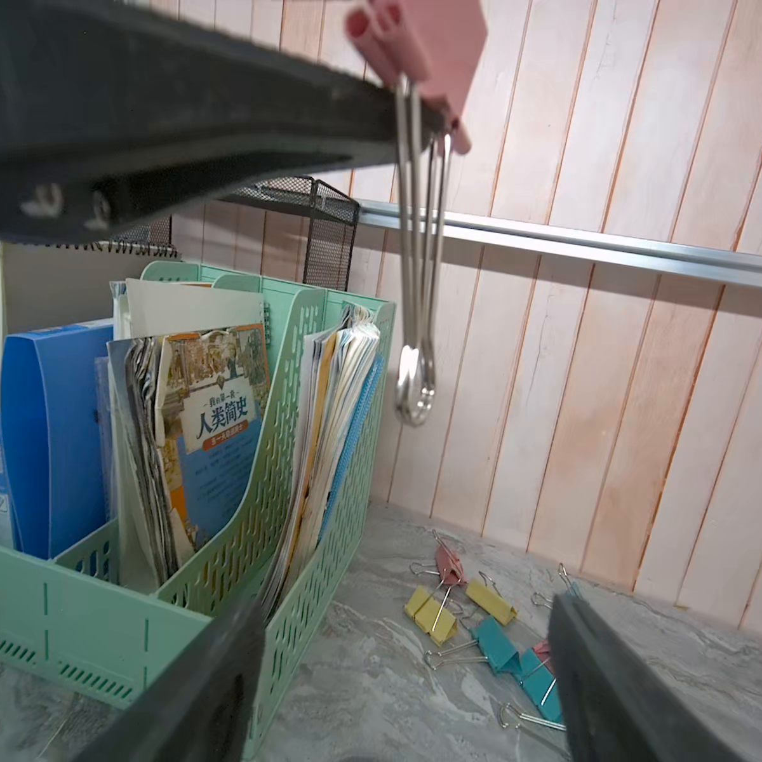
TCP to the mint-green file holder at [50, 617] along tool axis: 13 centimetres
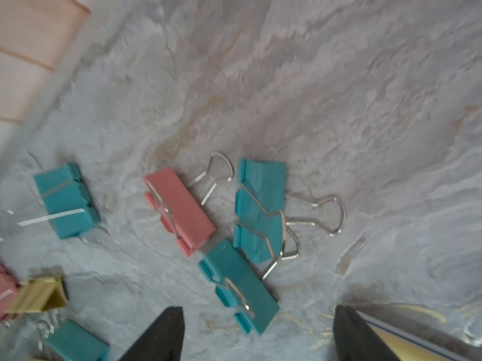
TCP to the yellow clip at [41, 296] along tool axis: 8 centimetres
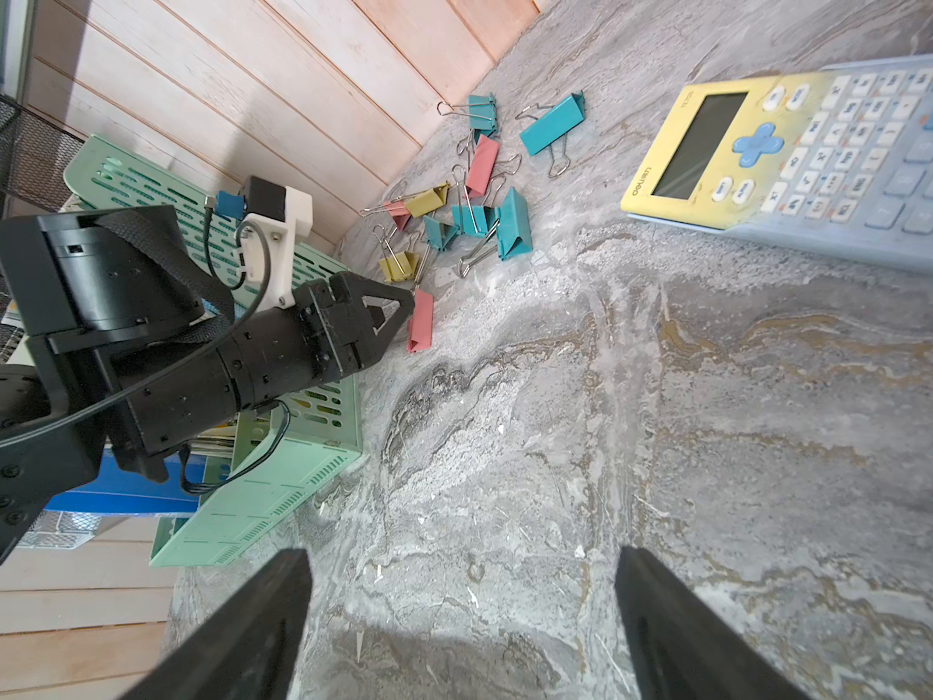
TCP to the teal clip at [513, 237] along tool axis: 25 centimetres
